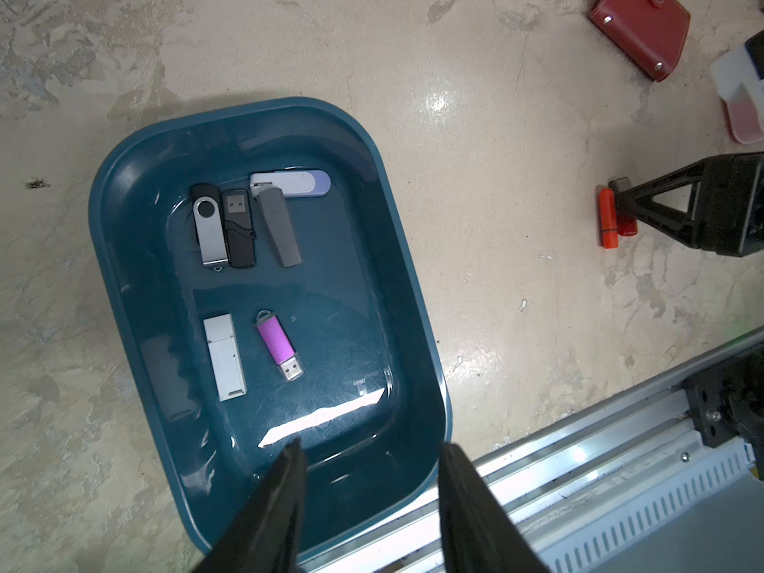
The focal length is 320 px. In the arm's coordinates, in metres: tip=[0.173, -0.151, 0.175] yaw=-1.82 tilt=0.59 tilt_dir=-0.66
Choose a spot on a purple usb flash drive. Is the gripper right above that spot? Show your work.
Purple usb flash drive: pixel (266, 321)
Where the gripper would land: (324, 363)
Error right in the image ≈ -0.043 m
Error up in the image ≈ 0.032 m
Image right, in the arm's axes = (cos(yaw), sin(yaw)) = (cos(-1.82), sin(-1.82)) = (-0.247, -0.969)
Image up, in the arm's axes = (-sin(yaw), cos(yaw)) = (0.969, -0.247)
Move = error right * image right + error up * image up = -0.043 * (-0.247, -0.969) + 0.032 * (0.969, -0.247) = (0.042, 0.034) m
New position = tip + move = (0.173, -0.151) + (0.042, 0.034) = (0.215, -0.117) m
Distance to move = sqrt(0.042^2 + 0.034^2) = 0.054 m
Lined up (within 0.02 m)? 0.054 >= 0.02, so no
